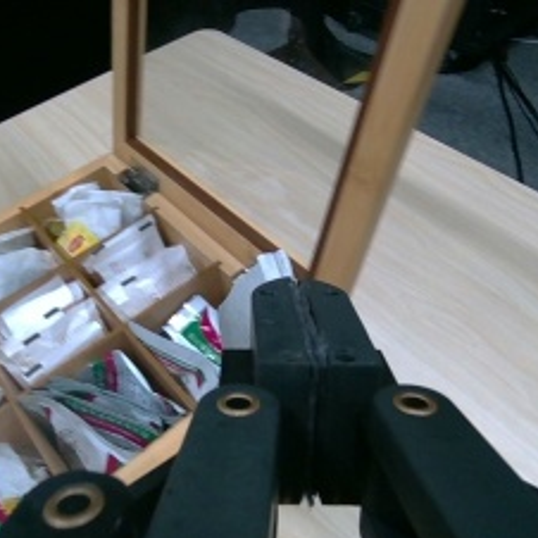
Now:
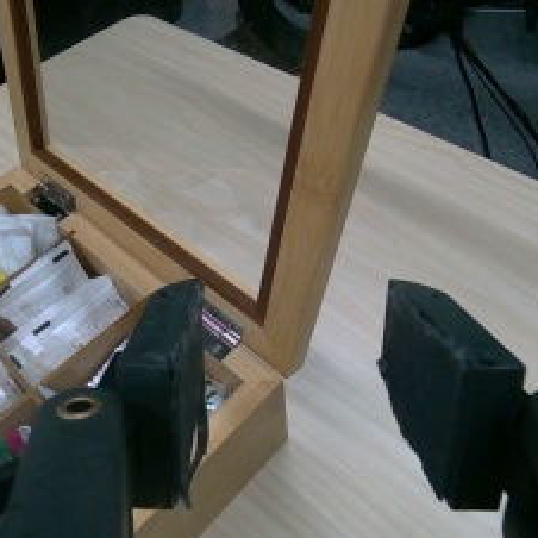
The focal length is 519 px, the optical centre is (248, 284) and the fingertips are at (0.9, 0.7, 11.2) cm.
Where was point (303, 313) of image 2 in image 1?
[344, 281]
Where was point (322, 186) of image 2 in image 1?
[370, 177]
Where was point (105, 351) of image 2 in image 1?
[176, 305]
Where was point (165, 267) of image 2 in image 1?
[234, 242]
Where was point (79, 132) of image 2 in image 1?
[153, 128]
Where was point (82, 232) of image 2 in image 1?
[163, 208]
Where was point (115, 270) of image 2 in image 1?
[191, 240]
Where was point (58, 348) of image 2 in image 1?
[139, 299]
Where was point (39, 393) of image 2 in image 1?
[129, 329]
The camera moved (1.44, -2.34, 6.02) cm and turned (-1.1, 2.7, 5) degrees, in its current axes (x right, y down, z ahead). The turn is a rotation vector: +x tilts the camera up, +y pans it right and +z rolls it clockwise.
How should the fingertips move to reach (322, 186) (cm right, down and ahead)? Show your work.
Match in image 1: (370, 177)
Lens distortion: small
Corrected for the turn = (370, 177) rotated by (1.1, -2.7, -5) degrees = (335, 159)
Parallax in y = 159 - 186 = -27 px
Pixels from centre = 159 - 284 = -125 px
Depth = (focal length * move down - pixels from centre * move ahead) / parallax = (519 * (-2.34) - (-125) * 6.02) / (-27) = (-1214.46 - (-752.5)) / (-27) = -461.96 / (-27) = 17.1 cm
Right of the camera = (x - centre x) * depth / focal length = (322 - 248) * 17.1 / 519 = 2.4 cm
Down from the camera = (y - centre y) * depth / focal length = (186 - 284) * 17.1 / 519 = -3.2 cm
From the fingertips = (right, down, depth) - fingertips = (2.4, -3.2, 17.1) - (0.9, 0.7, 11.2) = (1.5, -3.9, 5.9) cm
Is that point where the fingertips would close? no
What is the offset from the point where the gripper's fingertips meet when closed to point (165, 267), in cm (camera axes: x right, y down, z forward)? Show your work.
Match in image 1: (234, 242)
Lens distortion: small
Corrected for the turn = (234, 242) rotated by (1.1, -2.7, -5) degrees = (205, 234)
Parallax in x = 205 - 165 = 40 px
Pixels from centre = 205 - 248 = -43 px
Depth = (focal length * move right - pixels from centre * move ahead) / parallax = (519 * 1.44 - (-43) * 6.02) / 40 = (747.36 - (-258.86)) / 40 = 1006.22 / 40 = 25.2 cm
Right of the camera = (x - centre x) * depth / focal length = (165 - 248) * 25.2 / 519 = -4.0 cm
Down from the camera = (y - centre y) * depth / focal length = (267 - 284) * 25.2 / 519 = -0.8 cm
From the fingertips = (right, down, depth) - fingertips = (-4.0, -0.8, 25.2) - (0.9, 0.7, 11.2) = (-4.9, -1.5, 14.0) cm
Is that point where the fingertips would close? no
